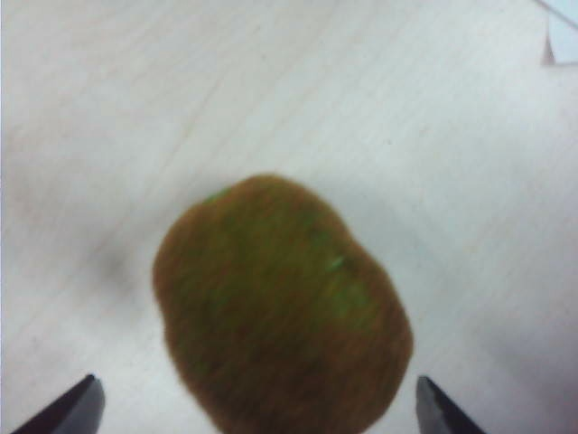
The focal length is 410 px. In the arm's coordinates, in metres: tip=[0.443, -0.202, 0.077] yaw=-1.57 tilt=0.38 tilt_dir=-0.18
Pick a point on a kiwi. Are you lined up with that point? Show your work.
Kiwi: at (281, 303)
Spot straight below the gripper: (257, 364)
Offset right in the image ≈ 0.005 m
Offset up in the image ≈ 0.015 m
Image right, in the arm's axes = (cos(yaw), sin(yaw)) = (cos(-1.57), sin(-1.57)) = (0.001, -1.000)
Image up, in the arm's axes = (-sin(yaw), cos(yaw)) = (1.000, 0.001)
Move = offset right × image right + offset up × image up = 0.005 × (0.001, -1.000) + 0.015 × (1.000, 0.001) = (0.015, -0.005) m
Goal = tip + move = (0.443, -0.202) + (0.015, -0.005) = (0.458, -0.207) m
Distance to move = √(0.015² + (-0.005)²) = 0.016 m
Lined up (within 0.02 m)? 0.016 < 0.02, so yes
